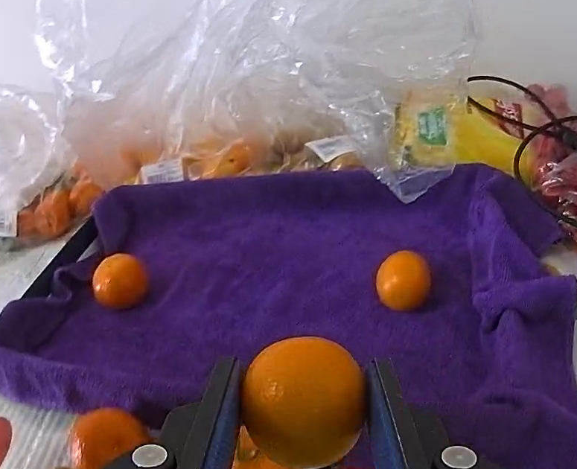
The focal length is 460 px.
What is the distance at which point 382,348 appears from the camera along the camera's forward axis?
0.799 feet

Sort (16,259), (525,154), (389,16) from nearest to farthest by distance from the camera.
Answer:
(389,16)
(525,154)
(16,259)

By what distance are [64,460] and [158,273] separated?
162 millimetres

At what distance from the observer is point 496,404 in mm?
164

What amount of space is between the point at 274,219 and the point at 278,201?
1.5 centimetres

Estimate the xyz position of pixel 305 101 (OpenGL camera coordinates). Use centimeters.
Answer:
(1.3, 10.1, -33.9)

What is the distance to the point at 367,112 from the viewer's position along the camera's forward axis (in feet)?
0.834

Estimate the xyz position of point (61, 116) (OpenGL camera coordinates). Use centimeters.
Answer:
(-15.7, 8.2, -28.2)

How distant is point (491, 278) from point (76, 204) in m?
0.404

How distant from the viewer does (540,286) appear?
0.196m

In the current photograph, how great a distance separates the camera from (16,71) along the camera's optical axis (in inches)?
19.79

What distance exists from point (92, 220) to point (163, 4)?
0.196 metres

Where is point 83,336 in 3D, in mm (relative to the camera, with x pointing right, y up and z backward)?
(-149, -72, -302)

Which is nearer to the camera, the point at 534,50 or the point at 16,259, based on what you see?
the point at 534,50

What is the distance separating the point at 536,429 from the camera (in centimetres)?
15.2

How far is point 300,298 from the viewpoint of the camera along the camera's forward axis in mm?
291

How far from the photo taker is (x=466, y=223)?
30.5cm

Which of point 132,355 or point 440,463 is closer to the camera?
point 440,463

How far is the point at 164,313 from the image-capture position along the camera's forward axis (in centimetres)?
30.5

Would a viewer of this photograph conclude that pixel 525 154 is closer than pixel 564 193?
No

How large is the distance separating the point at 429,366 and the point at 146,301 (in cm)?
20.2

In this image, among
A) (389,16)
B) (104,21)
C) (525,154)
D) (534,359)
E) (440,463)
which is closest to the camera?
(440,463)

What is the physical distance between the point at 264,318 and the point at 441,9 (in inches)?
8.35
